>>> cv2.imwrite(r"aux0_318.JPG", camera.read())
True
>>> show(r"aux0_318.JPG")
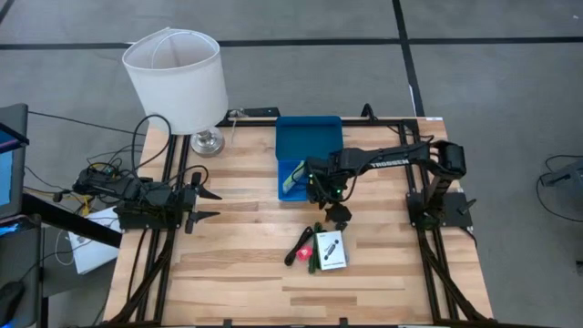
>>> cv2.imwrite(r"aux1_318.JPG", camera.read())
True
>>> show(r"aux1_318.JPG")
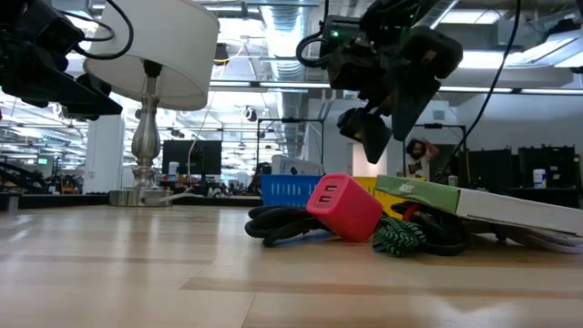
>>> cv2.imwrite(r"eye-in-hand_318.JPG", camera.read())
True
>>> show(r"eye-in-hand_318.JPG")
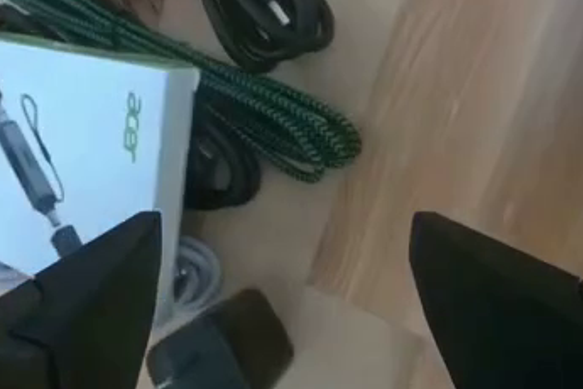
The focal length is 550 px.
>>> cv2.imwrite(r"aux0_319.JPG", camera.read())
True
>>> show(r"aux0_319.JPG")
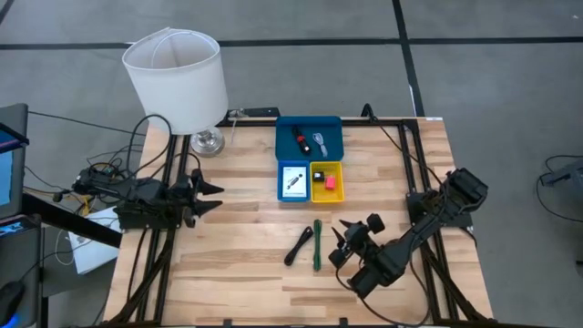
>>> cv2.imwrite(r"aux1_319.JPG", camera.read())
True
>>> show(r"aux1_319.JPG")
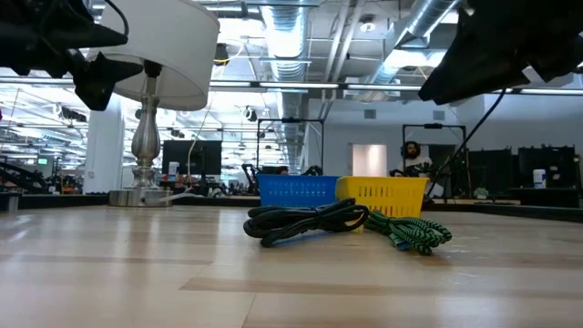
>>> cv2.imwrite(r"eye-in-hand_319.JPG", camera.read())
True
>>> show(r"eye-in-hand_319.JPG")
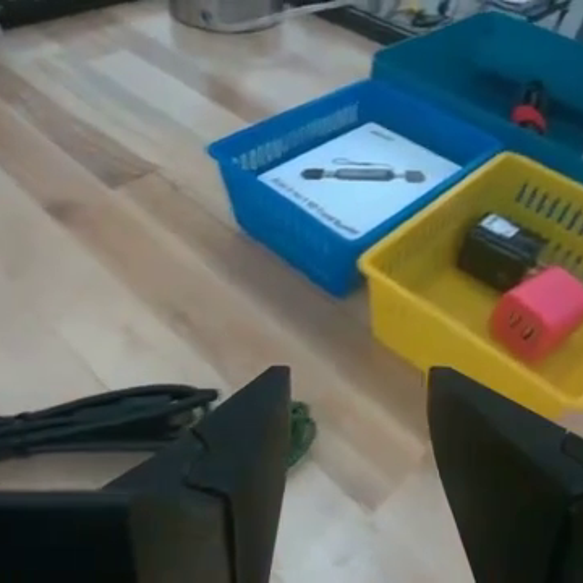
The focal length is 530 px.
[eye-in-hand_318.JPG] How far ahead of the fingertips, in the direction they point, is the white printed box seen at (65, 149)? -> 71mm
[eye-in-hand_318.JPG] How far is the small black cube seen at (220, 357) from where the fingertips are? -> 76mm
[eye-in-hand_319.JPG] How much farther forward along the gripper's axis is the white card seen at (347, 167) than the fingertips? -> 247mm
